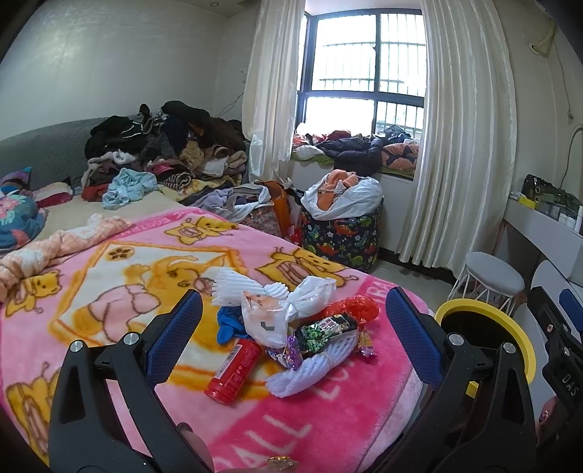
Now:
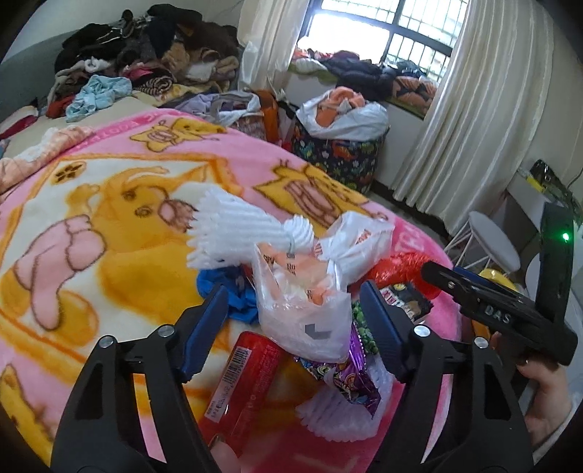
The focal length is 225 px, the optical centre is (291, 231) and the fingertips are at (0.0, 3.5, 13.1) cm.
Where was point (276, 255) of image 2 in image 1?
[252, 296]
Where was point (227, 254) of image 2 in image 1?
[229, 298]
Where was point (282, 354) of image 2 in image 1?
[259, 349]
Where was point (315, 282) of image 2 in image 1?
[270, 307]
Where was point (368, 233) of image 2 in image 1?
[319, 287]
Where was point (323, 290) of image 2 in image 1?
[273, 310]
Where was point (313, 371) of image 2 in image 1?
[274, 356]
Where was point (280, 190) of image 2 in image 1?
[273, 269]
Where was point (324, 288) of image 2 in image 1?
[274, 309]
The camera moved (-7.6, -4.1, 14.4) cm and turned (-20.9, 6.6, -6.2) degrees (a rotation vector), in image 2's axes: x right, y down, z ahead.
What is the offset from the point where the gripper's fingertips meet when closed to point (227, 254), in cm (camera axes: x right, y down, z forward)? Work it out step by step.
Same point in image 1: (229, 298)
Lens distortion: too large to triangulate
Estimated depth ~ 13.8 cm
Right of the camera = (x - centre x) * depth / focal length = (227 - 291) * 13.8 / 225 = -3.9 cm
Down from the camera = (y - centre y) * depth / focal length = (254 - 231) * 13.8 / 225 = 1.4 cm
Offset = (right, down, depth) - fingertips = (-3.9, 1.4, 13.8) - (0.0, 3.5, 13.1) = (-3.9, -2.1, 0.7) cm
Between the fingers? maybe
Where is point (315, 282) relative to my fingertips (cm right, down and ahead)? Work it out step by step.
Same point in image 1: (270, 307)
Lens distortion: small
Corrected for the turn = (270, 307) rotated by (20.9, -6.6, 6.2) degrees = (241, 219)
Parallax in x = 241 - 315 = -74 px
Pixels from centre = 241 - 291 = -50 px
Depth = (focal length * move right - pixels from centre * move ahead) / parallax = (225 * (-7.6) - (-50) * 14.4) / (-74) = (-1710 - (-720)) / (-74) = -990 / (-74) = 13.4 cm
Right of the camera = (x - centre x) * depth / focal length = (315 - 291) * 13.4 / 225 = 1.4 cm
Down from the camera = (y - centre y) * depth / focal length = (282 - 231) * 13.4 / 225 = 3.0 cm
Offset = (right, down, depth) - fingertips = (1.4, 3.0, 13.4) - (0.0, 3.5, 13.1) = (1.4, -0.5, 0.3) cm
Between the fingers? yes
